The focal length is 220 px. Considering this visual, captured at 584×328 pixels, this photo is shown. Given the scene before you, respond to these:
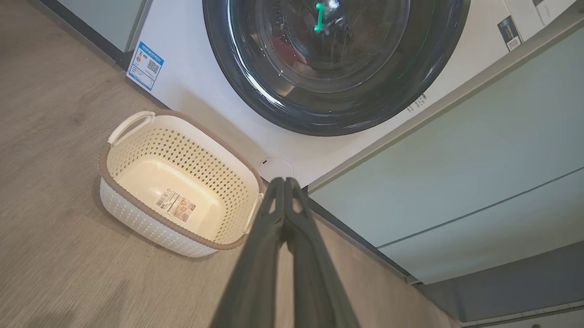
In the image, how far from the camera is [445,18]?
39.8 cm

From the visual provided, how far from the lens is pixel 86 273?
1.206 feet

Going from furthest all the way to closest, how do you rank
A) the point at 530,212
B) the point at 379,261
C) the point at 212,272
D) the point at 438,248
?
the point at 379,261 > the point at 438,248 > the point at 530,212 > the point at 212,272

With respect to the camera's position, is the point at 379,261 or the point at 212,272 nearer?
the point at 212,272

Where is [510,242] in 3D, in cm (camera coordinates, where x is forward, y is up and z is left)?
(79.3, -31.9, -81.7)

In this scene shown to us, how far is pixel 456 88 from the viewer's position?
48.8cm

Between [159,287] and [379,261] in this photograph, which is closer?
[159,287]

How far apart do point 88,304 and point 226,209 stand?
0.319 meters

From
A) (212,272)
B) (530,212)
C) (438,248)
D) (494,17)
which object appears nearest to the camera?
(494,17)

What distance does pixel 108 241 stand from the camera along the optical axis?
16.32 inches

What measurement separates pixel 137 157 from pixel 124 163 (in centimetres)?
4.0

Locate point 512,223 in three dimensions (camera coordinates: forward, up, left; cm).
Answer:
(73.3, -23.0, -76.1)

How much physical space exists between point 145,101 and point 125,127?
0.301m

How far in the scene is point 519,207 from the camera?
687 mm

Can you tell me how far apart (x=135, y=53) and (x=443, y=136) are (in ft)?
2.721

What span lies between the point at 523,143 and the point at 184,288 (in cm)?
88.3

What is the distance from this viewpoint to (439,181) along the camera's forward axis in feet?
2.194

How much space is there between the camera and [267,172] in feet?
2.468

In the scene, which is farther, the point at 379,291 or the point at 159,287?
the point at 379,291

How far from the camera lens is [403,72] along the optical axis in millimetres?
469

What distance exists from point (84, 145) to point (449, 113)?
0.839 m

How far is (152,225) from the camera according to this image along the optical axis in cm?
39.5

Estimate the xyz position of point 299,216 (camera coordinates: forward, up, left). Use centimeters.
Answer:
(8.7, -2.3, -0.3)
